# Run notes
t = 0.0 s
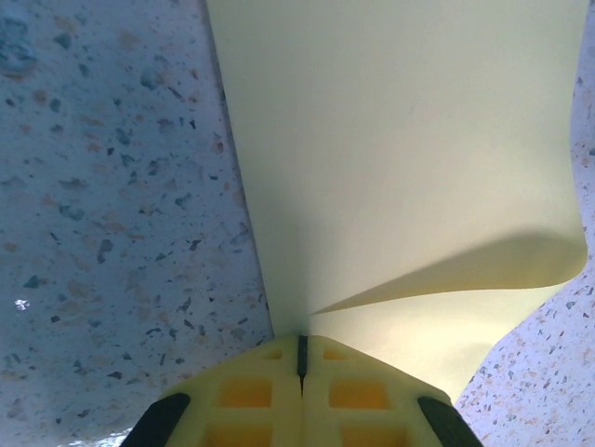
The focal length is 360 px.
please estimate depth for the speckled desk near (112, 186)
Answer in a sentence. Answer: The estimated depth of the speckled desk near (112, 186) from the camera is 6.8 cm.
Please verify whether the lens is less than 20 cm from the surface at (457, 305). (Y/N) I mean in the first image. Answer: Y.
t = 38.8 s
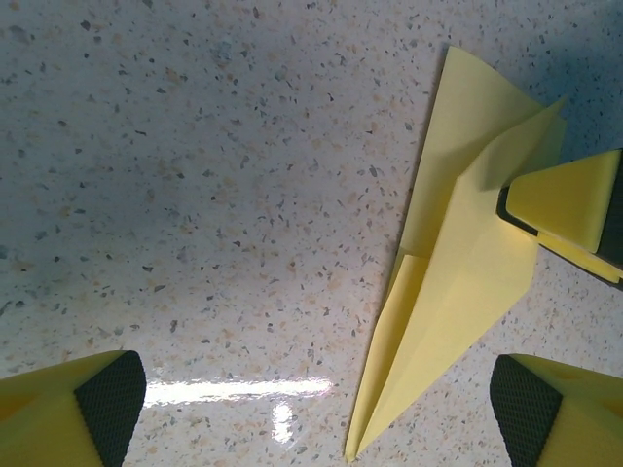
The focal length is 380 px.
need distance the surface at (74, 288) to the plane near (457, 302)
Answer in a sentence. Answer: The distance separating the surface at (74, 288) and the plane near (457, 302) is roughly 16.2 cm.
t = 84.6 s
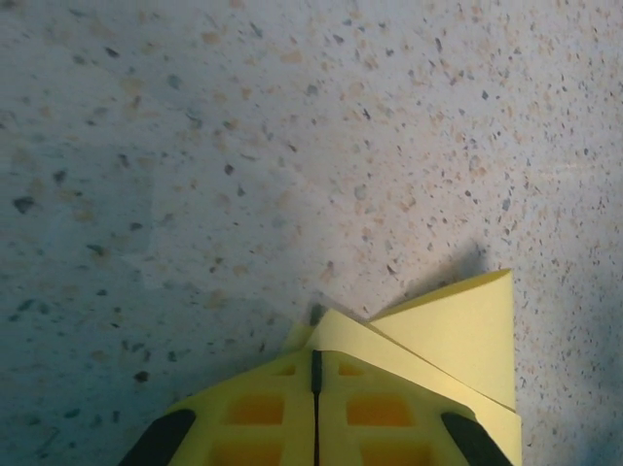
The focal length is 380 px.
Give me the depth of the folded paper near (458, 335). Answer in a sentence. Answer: The folded paper near (458, 335) is at a depth of 12.0 cm.
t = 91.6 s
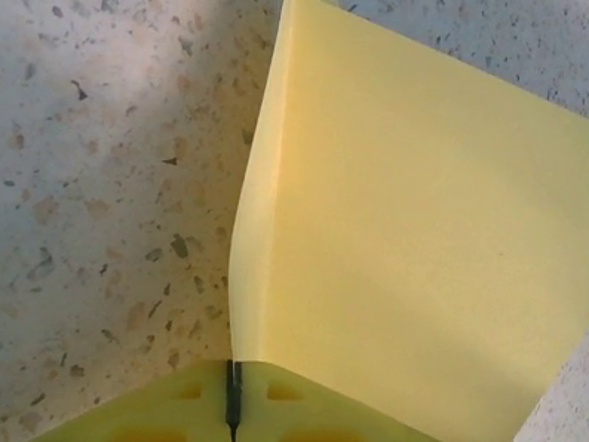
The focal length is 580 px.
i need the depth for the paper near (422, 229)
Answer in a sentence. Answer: Measured from the camera, the paper near (422, 229) is 12.4 cm away.
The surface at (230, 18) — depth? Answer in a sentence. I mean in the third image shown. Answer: Relative to the camera, the surface at (230, 18) sits at a depth of 7.9 cm.
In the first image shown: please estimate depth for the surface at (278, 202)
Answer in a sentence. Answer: The depth of the surface at (278, 202) is 8.0 cm.
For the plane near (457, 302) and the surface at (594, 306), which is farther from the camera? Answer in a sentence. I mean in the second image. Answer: For the plane near (457, 302) versus the surface at (594, 306), the deeper object is the surface at (594, 306).
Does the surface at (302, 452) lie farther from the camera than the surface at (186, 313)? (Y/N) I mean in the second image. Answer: Y.
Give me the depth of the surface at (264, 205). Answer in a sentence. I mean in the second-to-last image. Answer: The photo places the surface at (264, 205) at a depth of 8.6 cm.
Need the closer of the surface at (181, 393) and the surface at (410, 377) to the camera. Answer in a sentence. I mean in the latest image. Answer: Comparing the surface at (181, 393) with the surface at (410, 377), the nearer to the camera is the surface at (181, 393).
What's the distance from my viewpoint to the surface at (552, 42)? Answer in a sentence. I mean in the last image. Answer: The estimated depth of the surface at (552, 42) from the camera is 24.1 cm.
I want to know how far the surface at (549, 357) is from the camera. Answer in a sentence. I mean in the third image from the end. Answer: From the lens, the surface at (549, 357) is about 22.2 cm away.
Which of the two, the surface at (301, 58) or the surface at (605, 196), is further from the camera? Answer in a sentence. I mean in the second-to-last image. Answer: Of the pair the surface at (301, 58) and the surface at (605, 196), the one farther out is the surface at (605, 196).
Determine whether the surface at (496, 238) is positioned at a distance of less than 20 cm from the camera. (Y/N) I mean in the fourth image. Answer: Y.
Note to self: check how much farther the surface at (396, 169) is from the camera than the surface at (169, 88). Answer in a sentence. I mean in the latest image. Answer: Along the viewing axis, the surface at (396, 169) lies beyond the surface at (169, 88) by 2.3 cm.
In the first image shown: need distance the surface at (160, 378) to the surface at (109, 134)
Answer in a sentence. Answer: Between the surface at (160, 378) and the surface at (109, 134), the distance is 5.5 cm.
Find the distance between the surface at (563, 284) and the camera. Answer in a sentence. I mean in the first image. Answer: The surface at (563, 284) is at a depth of 12.3 cm.
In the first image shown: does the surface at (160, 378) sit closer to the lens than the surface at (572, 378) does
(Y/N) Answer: Y.
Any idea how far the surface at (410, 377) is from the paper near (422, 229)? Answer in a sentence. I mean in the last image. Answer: From the surface at (410, 377) to the paper near (422, 229) it is 3.2 cm.
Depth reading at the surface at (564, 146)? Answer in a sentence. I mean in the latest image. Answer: The estimated depth of the surface at (564, 146) from the camera is 12.6 cm.
